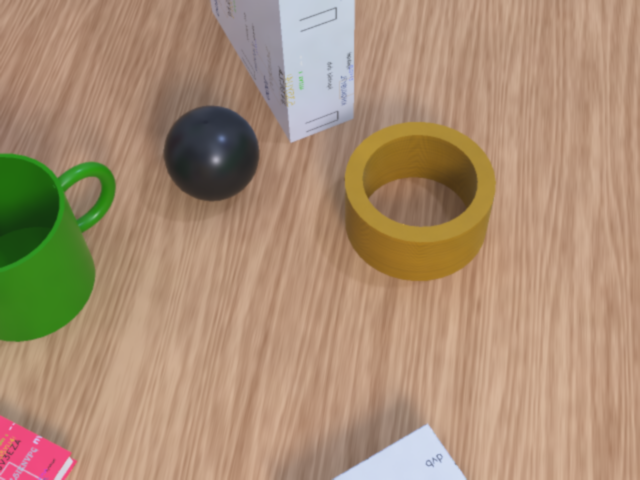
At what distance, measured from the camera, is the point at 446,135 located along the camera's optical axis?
0.636 metres

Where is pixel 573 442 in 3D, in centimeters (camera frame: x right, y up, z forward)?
(15.3, -12.3, 56.4)

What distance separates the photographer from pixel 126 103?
2.375 ft

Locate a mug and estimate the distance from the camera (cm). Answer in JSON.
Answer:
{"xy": [59, 261], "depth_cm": 57.4}

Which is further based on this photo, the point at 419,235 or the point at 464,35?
the point at 464,35

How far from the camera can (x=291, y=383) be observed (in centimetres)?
59.0

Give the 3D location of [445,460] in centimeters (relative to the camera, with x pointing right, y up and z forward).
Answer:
(7.2, -12.6, 53.2)

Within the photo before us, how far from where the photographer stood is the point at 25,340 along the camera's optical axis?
611 mm

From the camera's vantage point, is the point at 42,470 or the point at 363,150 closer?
the point at 42,470

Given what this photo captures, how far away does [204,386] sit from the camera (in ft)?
1.938

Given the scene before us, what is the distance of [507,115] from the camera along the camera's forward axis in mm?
707

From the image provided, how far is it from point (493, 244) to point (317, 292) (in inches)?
5.00

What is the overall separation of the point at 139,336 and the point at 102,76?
0.239 meters

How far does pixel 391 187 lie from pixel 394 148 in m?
0.038

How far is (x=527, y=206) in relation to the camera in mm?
661

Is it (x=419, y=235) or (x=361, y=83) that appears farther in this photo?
(x=361, y=83)

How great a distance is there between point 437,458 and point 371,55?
13.65 inches

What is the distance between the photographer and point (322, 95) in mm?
671
